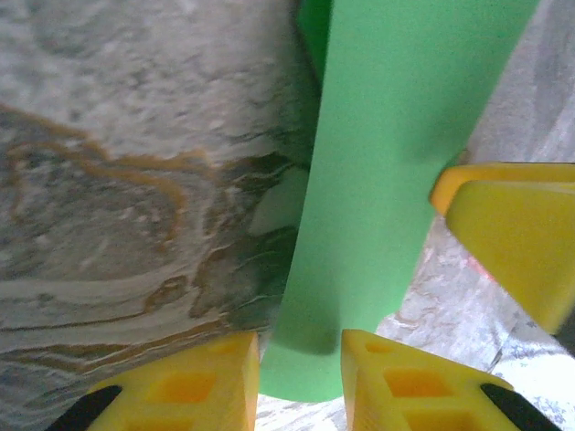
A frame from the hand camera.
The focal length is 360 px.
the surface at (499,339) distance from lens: 51.5cm
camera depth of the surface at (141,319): 7.4cm
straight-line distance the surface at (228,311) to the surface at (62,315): 3.8cm
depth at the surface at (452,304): 23.5cm
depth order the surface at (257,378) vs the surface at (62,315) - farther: the surface at (257,378)
